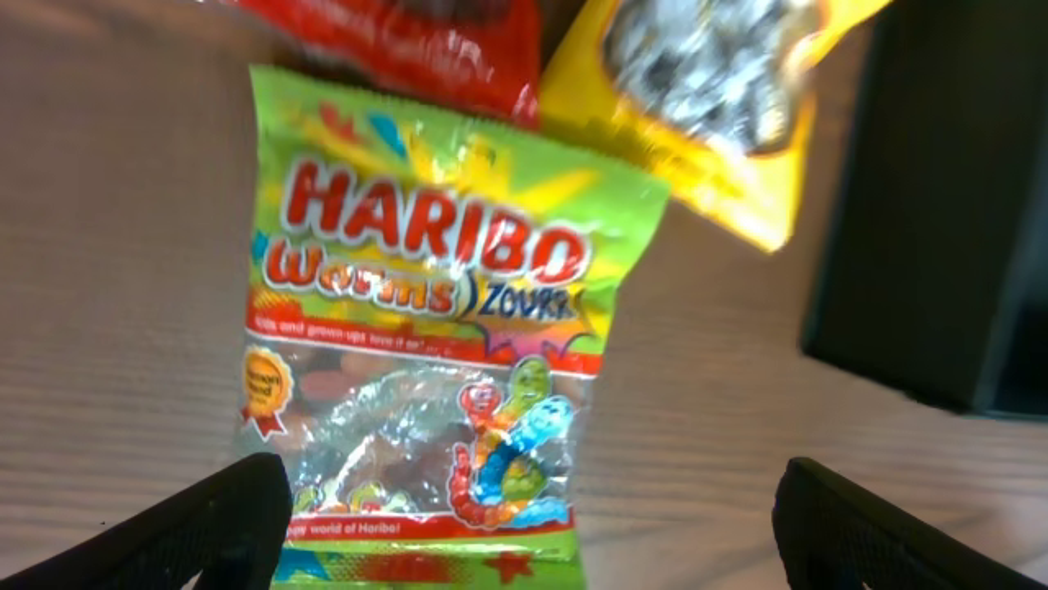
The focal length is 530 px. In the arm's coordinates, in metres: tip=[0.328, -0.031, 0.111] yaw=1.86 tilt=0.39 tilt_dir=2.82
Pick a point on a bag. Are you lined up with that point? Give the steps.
Bag: pixel (434, 330)
Spot straight below the gripper: (461, 351)
Gap right in the picture ≈ -0.009 m
Gap up in the picture ≈ 0.008 m
Picture right, in the arm's axes = (cos(yaw), sin(yaw)) = (cos(1.86), sin(1.86)) = (-0.285, 0.958)
Picture up, in the arm's axes = (-sin(yaw), cos(yaw)) = (-0.958, -0.285)
Move = gap right · picture right + gap up · picture up = -0.009 · (-0.285, 0.958) + 0.008 · (-0.958, -0.285) = (-0.005, -0.011) m
New position = tip + move = (0.328, -0.031) + (-0.005, -0.011) = (0.323, -0.042) m
Distance to move = √((-0.005)² + (-0.011)²) = 0.012 m
Lined up (within 0.02 m)? 0.012 < 0.02, so yes
